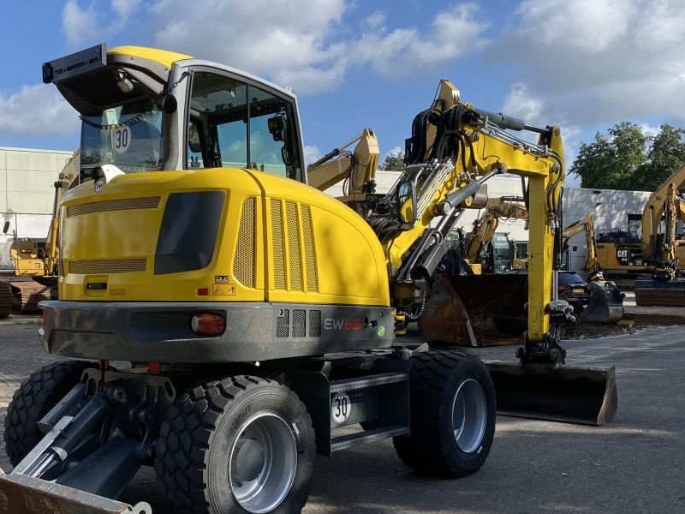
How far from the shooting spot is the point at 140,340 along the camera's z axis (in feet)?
14.9

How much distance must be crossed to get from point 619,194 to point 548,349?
46.5 meters

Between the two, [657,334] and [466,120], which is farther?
[657,334]

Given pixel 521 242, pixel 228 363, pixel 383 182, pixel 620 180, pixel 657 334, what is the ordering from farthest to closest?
1. pixel 620 180
2. pixel 521 242
3. pixel 383 182
4. pixel 657 334
5. pixel 228 363

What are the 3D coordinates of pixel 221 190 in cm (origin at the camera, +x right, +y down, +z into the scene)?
(-68, -37, 457)

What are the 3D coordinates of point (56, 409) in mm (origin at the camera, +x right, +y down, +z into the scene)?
(-1779, 949, 4939)

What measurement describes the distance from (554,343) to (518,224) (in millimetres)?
45332

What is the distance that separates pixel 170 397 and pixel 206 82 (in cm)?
198

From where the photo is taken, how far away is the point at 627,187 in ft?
197

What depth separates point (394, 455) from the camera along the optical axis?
23.0 ft

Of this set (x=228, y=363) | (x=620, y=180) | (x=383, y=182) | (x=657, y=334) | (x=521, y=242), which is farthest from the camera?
(x=620, y=180)

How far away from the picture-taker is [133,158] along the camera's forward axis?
16.9 feet

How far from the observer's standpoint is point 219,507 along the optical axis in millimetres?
4282

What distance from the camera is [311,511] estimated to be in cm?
534

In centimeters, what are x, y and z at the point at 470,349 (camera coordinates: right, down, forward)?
(229, 168, 1502)

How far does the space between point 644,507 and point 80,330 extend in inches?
151

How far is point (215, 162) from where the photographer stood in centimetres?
536

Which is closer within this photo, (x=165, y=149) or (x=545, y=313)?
(x=165, y=149)

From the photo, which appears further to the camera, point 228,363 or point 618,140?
point 618,140

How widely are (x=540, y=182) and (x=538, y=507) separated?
420 centimetres

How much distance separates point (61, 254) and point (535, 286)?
17.1 ft

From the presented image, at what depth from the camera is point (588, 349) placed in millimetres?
15536

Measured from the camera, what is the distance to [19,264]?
74.9 ft
